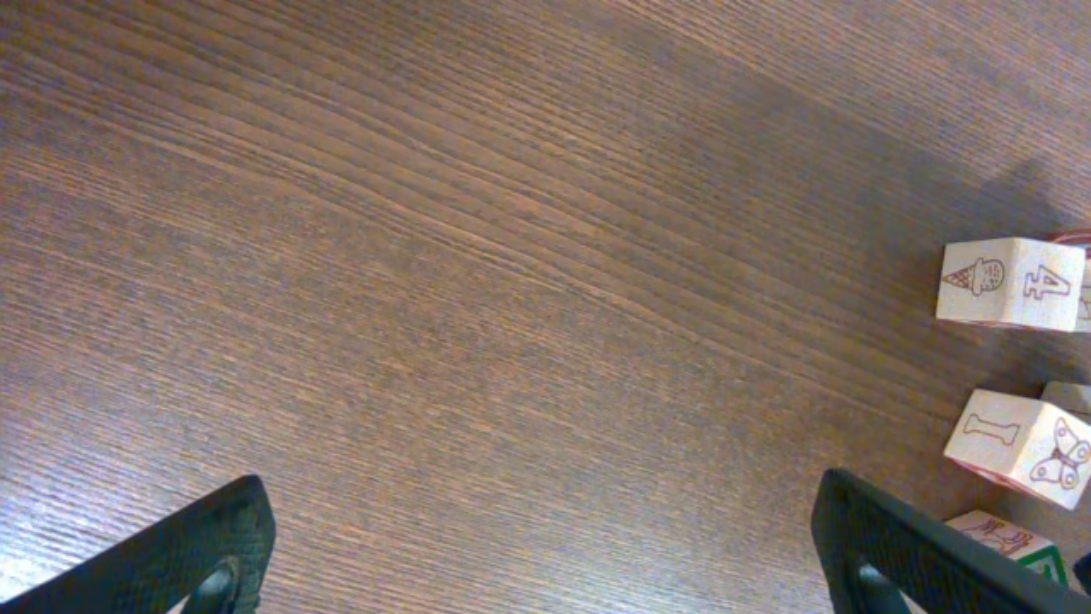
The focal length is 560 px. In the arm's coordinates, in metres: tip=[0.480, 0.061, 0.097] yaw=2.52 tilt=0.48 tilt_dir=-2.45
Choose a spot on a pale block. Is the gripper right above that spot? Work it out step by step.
Pale block: at (1010, 278)
Going straight down, the gripper lands at: (506, 403)
Error right in the picture ≈ 0.174 m
Error up in the picture ≈ 0.047 m
Picture right, in the arm's axes = (cos(yaw), sin(yaw)) = (cos(2.52), sin(2.52)) = (-0.813, 0.582)
Picture up, in the arm's axes = (-sin(yaw), cos(yaw)) = (-0.582, -0.813)
Move = error right · picture right + error up · picture up = 0.174 · (-0.813, 0.582) + 0.047 · (-0.582, -0.813) = (-0.169, 0.063) m
New position = tip + move = (0.480, 0.061) + (-0.169, 0.063) = (0.311, 0.124) m
Distance to move = √((-0.169)² + 0.063²) = 0.180 m
Lined up (within 0.02 m)? 0.180 ≥ 0.02, so no
